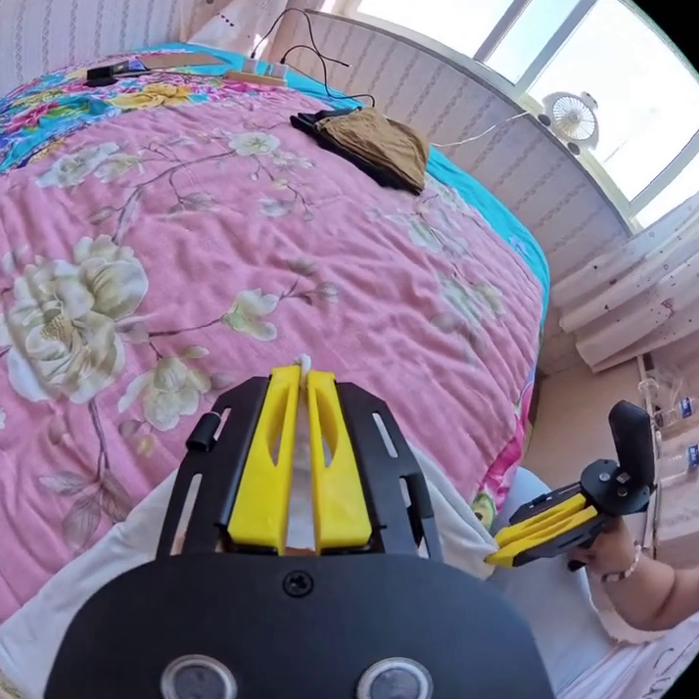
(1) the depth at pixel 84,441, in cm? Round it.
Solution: 13 cm
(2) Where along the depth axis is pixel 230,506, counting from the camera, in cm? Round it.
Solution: 6 cm
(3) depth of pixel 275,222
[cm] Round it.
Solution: 30 cm
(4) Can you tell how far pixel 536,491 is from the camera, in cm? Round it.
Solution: 32 cm
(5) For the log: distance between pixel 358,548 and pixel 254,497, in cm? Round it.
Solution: 3 cm
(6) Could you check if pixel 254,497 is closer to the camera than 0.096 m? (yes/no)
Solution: yes
